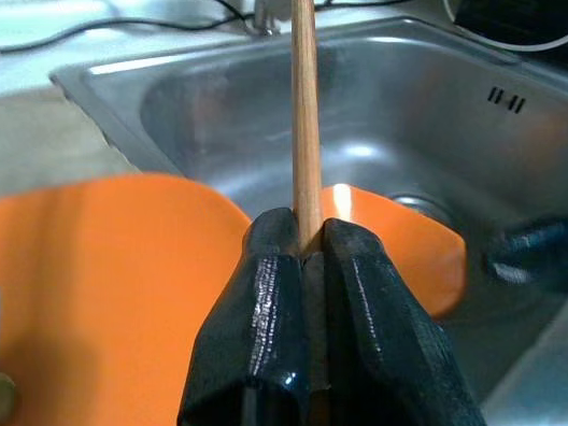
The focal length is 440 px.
**Question:** Which of the point at (153, 64) or the chopsticks at (299, 82) is the shorter distance from the camera? Return JSON.
**Answer:** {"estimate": "chopsticks at (299, 82)"}

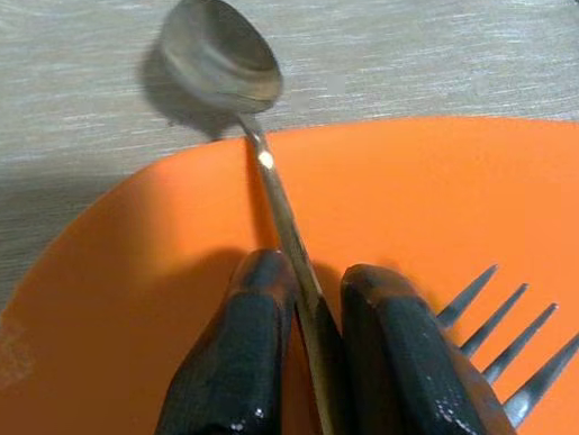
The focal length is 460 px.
**Question:** Which of the slim metal spoon at (240, 102) or the point at (316, 14) is the shorter distance from the camera? Return JSON.
**Answer:** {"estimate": "slim metal spoon at (240, 102)"}

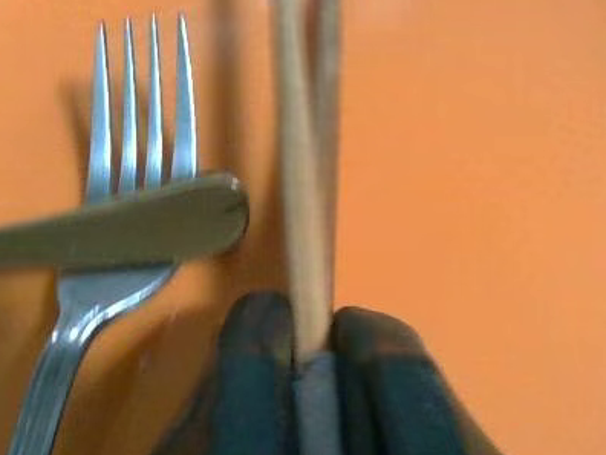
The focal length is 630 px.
**Question:** Which of the point at (329, 411) or the fork at (129, 138) is the shorter distance from the camera? Return JSON.
**Answer:** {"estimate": "point at (329, 411)"}

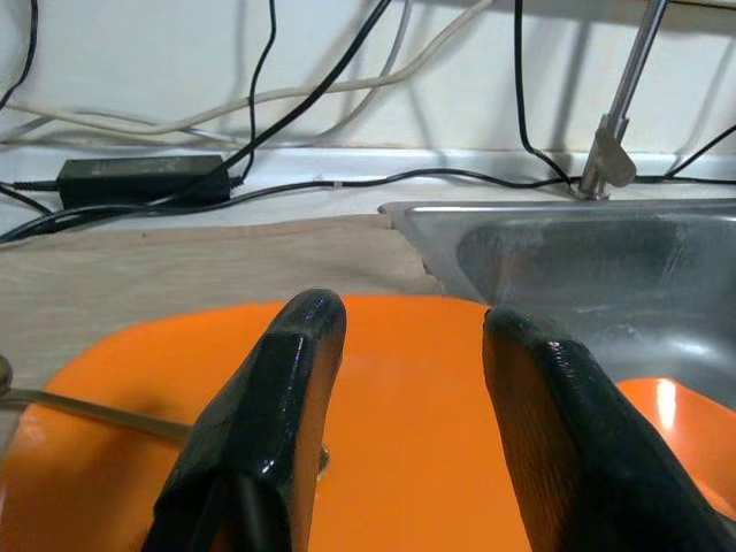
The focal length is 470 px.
**Question:** Which of the point at (324, 346) or the point at (527, 259) is the shorter distance from the camera? Return JSON.
**Answer:** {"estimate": "point at (324, 346)"}

